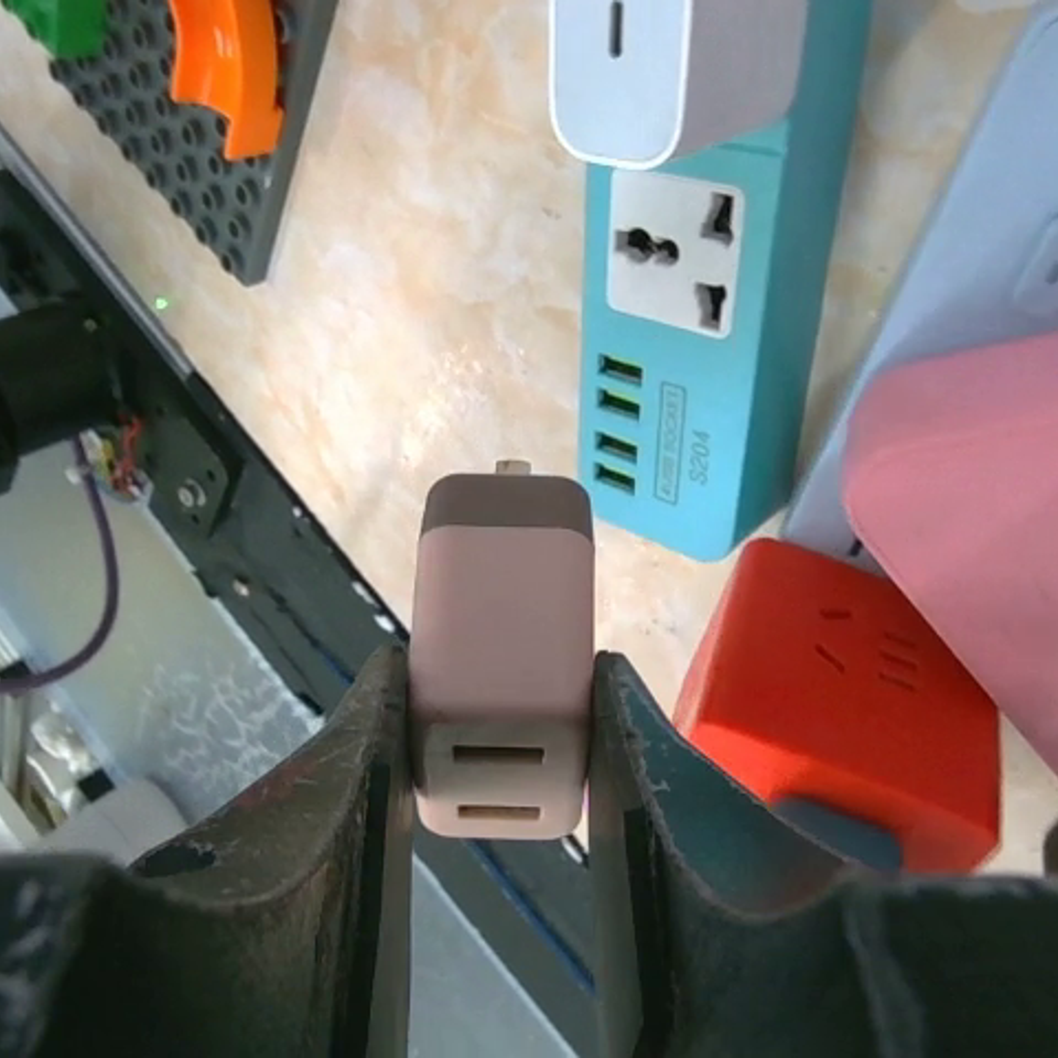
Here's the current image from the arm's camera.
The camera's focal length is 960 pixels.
**Need to know how long the plug at [501, 644] is before moving on. Report lengths in mm.**
56 mm.

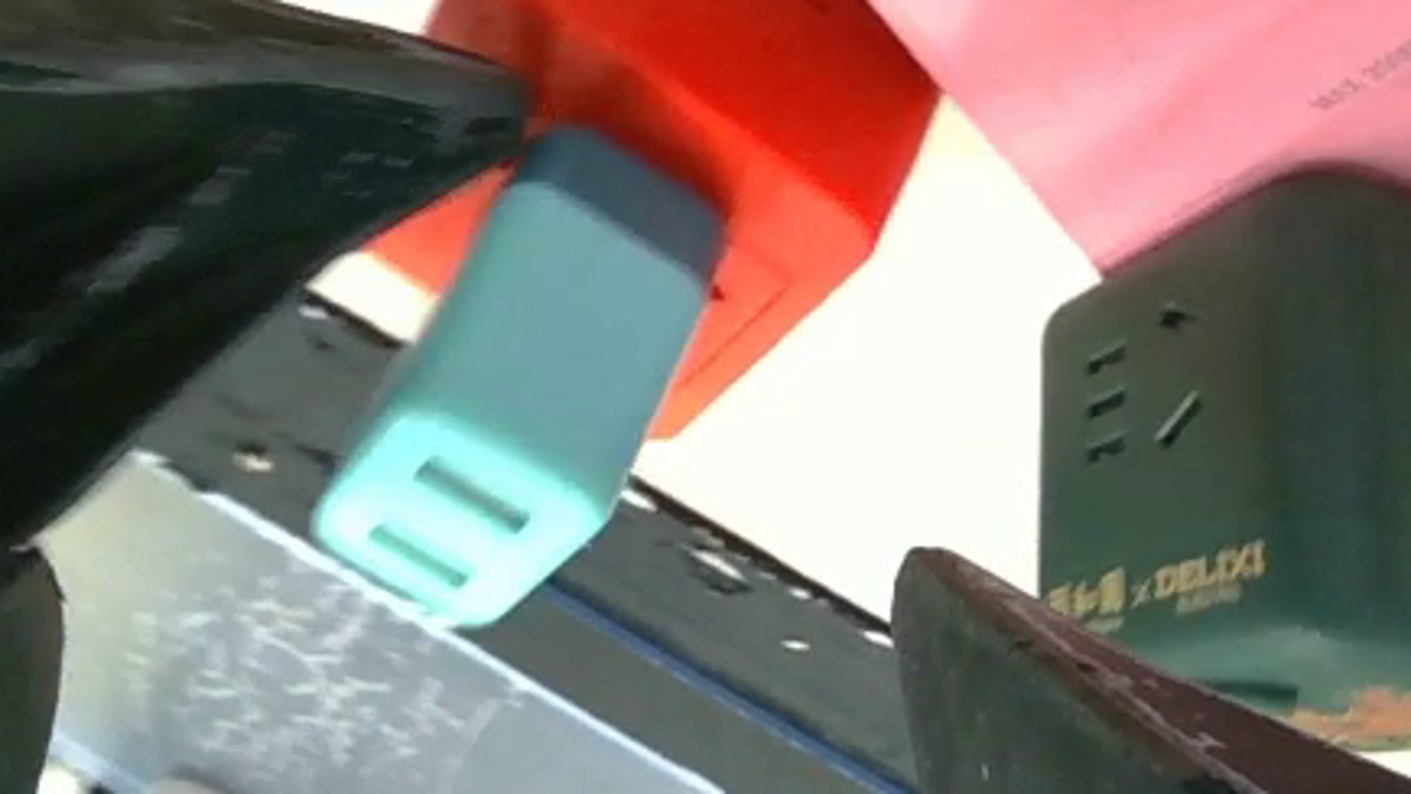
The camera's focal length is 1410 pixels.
**Need to know how long the teal plug is before moving on. Report lengths in mm.**
57 mm.

